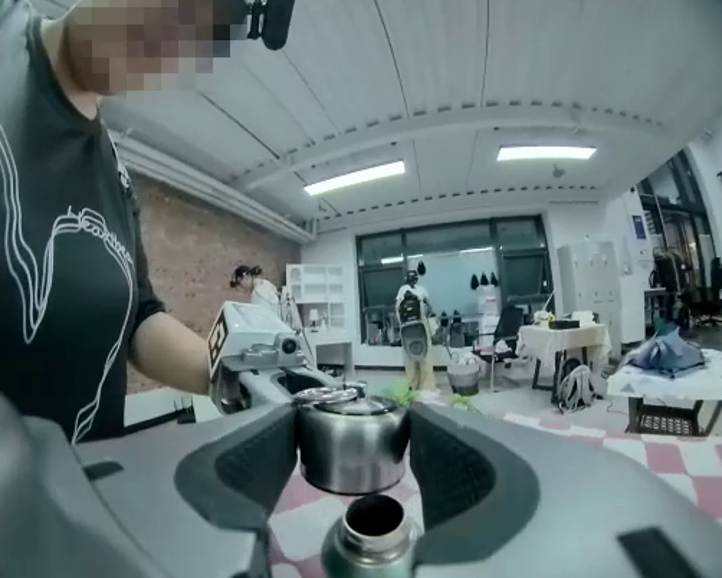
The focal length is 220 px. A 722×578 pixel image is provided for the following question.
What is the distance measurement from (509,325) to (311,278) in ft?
9.828

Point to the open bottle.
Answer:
(371, 560)

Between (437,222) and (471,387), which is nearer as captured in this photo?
(471,387)

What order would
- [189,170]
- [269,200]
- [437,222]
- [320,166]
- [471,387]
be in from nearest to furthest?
[189,170] → [471,387] → [320,166] → [269,200] → [437,222]

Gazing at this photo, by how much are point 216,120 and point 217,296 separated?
1.958 meters

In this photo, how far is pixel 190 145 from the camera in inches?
66.95

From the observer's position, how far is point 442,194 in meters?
3.296

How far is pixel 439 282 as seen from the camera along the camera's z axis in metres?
3.689

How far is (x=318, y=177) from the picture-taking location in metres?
2.722

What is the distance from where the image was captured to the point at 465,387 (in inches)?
86.84

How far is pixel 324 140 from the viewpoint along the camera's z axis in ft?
6.740

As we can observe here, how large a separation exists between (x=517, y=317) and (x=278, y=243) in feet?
12.215

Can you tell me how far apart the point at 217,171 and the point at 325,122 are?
1.502 metres

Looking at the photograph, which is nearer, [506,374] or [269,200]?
[506,374]

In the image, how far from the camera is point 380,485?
2.82 inches

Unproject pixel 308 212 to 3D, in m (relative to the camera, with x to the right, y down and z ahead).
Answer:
(-0.922, -1.374, 3.684)

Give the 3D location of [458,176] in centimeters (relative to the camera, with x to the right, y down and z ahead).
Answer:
(137.5, -160.2, 276.3)

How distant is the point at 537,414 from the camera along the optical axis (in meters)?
1.468
